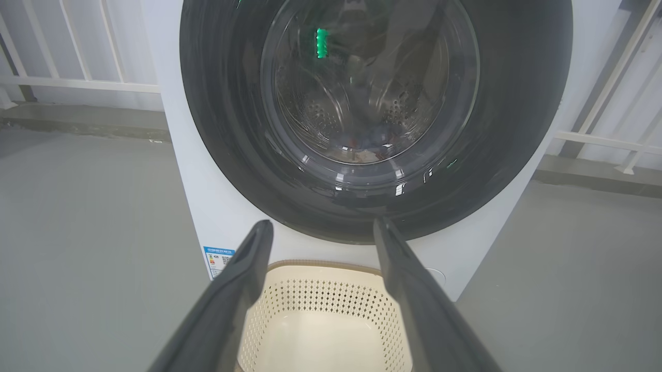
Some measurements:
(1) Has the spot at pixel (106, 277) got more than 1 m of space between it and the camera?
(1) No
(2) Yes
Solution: 1
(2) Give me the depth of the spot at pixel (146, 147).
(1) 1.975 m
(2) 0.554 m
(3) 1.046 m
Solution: 3
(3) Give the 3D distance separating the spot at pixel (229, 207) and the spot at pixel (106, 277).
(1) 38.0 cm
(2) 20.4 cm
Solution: 1
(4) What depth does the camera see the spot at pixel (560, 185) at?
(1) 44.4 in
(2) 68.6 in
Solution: 1
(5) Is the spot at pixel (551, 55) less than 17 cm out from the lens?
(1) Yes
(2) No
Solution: 2
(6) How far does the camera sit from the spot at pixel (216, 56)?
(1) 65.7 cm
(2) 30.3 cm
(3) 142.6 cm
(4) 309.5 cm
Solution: 2
